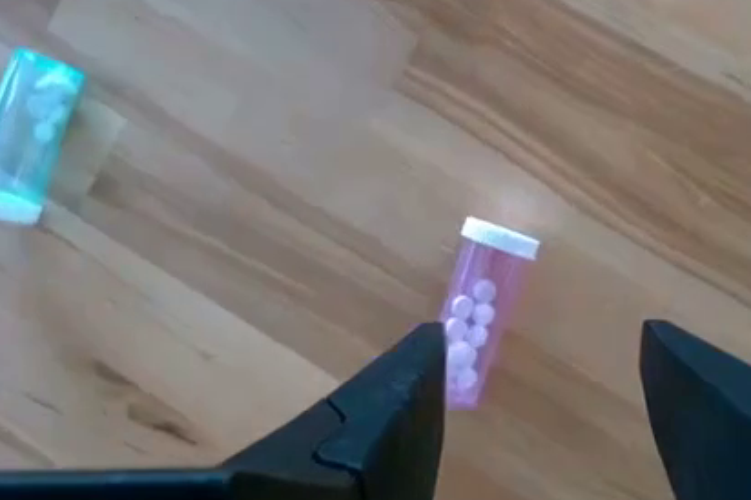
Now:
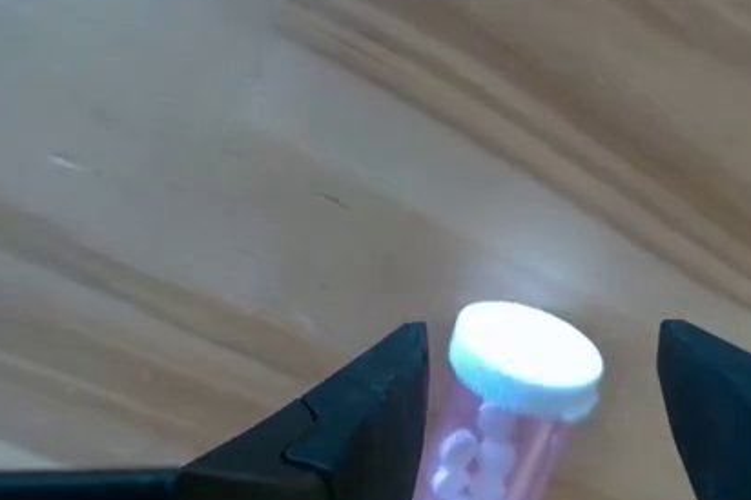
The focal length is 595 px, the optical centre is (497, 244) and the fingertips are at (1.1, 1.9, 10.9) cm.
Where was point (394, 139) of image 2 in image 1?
[443, 139]
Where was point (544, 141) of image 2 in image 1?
[517, 144]
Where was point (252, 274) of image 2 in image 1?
[364, 204]
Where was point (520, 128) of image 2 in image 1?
[506, 137]
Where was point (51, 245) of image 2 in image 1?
[263, 184]
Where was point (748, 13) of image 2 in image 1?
[614, 88]
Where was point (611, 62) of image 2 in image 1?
[551, 109]
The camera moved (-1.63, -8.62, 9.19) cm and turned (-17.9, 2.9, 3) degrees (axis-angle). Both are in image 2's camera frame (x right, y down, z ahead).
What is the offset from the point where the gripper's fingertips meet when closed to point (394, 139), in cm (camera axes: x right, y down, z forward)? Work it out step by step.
Match in image 1: (443, 139)
Lens distortion: small
Without the rotation = (443, 139) rotated by (17.9, -2.9, -3) degrees = (393, -68)
Shift in y = -68 − 139 = -207 px
Pixels from centre = -68 − 244 = -312 px
Depth = (focal length × move down − pixels from centre × move ahead) ÷ shift = (595 × (-8.62) − (-312) × 9.19) ÷ (-207) = (-5128.9 − (-2867.28)) ÷ (-207) = -2261.62 ÷ (-207) = 10.9 cm
Right of the camera = (x − centre x) × depth ÷ focal length = (394 − 497) × 10.9 ÷ 595 = -1.9 cm
Down from the camera = (y − centre y) × depth ÷ focal length = (139 − 244) × 10.9 ÷ 595 = -1.9 cm
From the fingertips = (right, down, depth) − fingertips = (-1.9, -1.9, 10.9) − (1.1, 1.9, 10.9) = (-3.0, -3.8, 0.0) cm
Is that point where the fingertips would close? no
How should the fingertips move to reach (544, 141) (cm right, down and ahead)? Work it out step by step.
Match in image 1: (517, 144)
Lens distortion: small
Without the rotation = (517, 144) rotated by (17.9, -2.9, -3) degrees = (476, -65)
Shift in y = -65 − 141 = -206 px
Pixels from centre = -65 − 244 = -309 px
Depth = (focal length × move down − pixels from centre × move ahead) ÷ shift = (595 × (-8.62) − (-309) × 9.19) ÷ (-206) = (-5128.9 − (-2839.71)) ÷ (-206) = -2289.19 ÷ (-206) = 11.1 cm
Right of the camera = (x − centre x) × depth ÷ focal length = (544 − 497) × 11.1 ÷ 595 = 0.9 cm
Down from the camera = (y − centre y) × depth ÷ focal length = (141 − 244) × 11.1 ÷ 595 = -1.9 cm
From the fingertips = (right, down, depth) − fingertips = (0.9, -1.9, 11.1) − (1.1, 1.9, 10.9) = (-0.2, -3.8, 0.2) cm
Is that point where the fingertips would close? no
